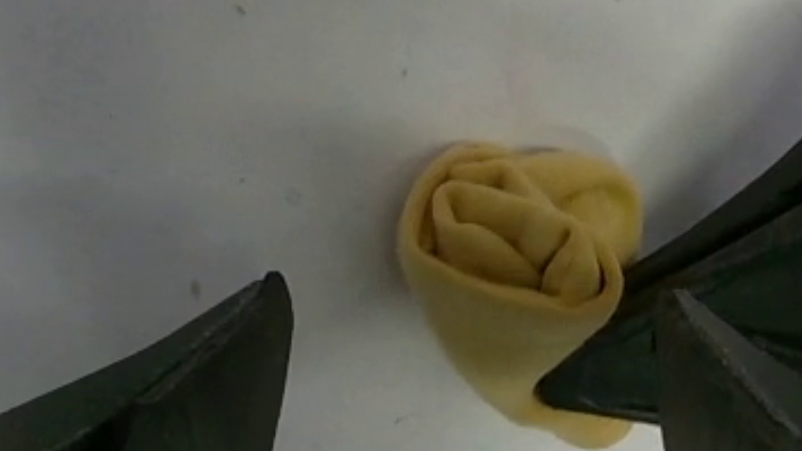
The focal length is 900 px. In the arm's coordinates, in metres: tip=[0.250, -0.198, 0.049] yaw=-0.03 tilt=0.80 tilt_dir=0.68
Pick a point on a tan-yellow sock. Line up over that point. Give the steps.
Tan-yellow sock: pixel (518, 240)
Going straight down, the gripper lands at: (357, 227)
Error right in the image ≈ 0.024 m
Error up in the image ≈ -0.001 m
Image right, in the arm's axes = (cos(yaw), sin(yaw)) = (cos(-0.03), sin(-0.03)) = (1.000, -0.030)
Image up, in the arm's axes = (-sin(yaw), cos(yaw)) = (0.030, 1.000)
Move = error right · image right + error up · image up = 0.024 · (1.000, -0.030) + (-0.001) · (0.030, 1.000) = (0.024, -0.002) m
Target = tip + move = (0.250, -0.198) + (0.024, -0.002) = (0.274, -0.200) m
Length of the move = √(0.024² + (-0.002)²) = 0.024 m
Lined up before the move (within 0.02 m)? 0.024 ≥ 0.02, so no
